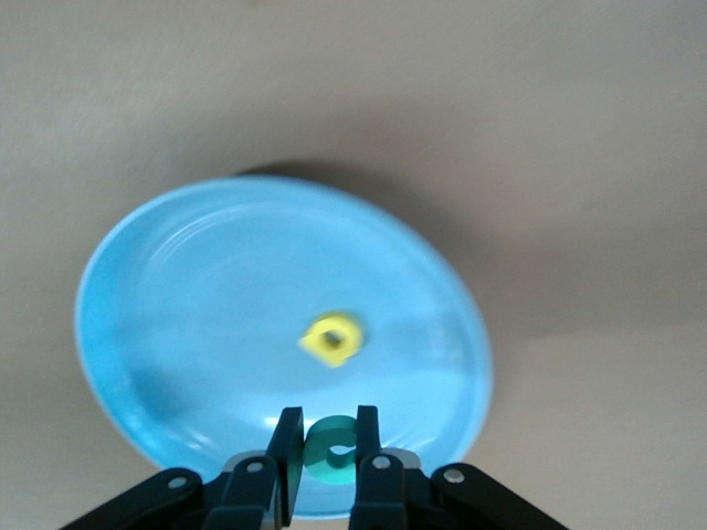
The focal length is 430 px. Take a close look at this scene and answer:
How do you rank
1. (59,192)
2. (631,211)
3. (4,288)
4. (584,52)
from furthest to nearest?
(4,288)
(59,192)
(631,211)
(584,52)

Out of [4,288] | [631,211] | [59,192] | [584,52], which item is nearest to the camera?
[584,52]

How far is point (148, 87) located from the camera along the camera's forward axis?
174 millimetres

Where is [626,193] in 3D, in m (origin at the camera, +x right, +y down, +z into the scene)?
(0.109, -0.031, 0.172)

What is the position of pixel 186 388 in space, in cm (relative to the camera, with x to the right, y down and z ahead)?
(-9.4, 6.5, 23.3)

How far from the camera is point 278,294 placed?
20.4 cm

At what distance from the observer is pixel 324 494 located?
0.247 meters

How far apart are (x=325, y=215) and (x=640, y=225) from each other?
13.1 cm

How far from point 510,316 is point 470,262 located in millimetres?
35

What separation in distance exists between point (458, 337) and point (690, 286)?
103 millimetres

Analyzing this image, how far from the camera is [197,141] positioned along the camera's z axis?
18.2cm

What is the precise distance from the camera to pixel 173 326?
0.217 meters

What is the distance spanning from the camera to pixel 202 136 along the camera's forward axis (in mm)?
181

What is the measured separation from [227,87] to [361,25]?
58 mm

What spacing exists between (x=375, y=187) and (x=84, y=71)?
12.9 centimetres

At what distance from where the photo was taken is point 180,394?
23.5 centimetres

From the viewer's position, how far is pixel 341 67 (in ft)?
0.536

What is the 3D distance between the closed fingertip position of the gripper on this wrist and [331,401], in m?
0.066

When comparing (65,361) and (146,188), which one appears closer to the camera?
(146,188)

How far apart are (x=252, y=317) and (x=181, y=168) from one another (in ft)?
0.252

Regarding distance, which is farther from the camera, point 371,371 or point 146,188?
point 371,371

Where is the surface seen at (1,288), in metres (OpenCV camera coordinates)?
(-0.191, 0.010, 0.229)

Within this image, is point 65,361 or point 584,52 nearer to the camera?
point 584,52

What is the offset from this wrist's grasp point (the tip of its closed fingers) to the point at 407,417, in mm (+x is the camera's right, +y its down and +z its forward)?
(37, 16, 60)

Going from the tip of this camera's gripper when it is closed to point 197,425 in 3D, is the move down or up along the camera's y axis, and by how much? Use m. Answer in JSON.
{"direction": "down", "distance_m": 0.027}

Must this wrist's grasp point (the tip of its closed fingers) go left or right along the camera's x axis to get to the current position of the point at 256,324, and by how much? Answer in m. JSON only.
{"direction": "left", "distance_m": 0.040}

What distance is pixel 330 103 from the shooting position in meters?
0.169
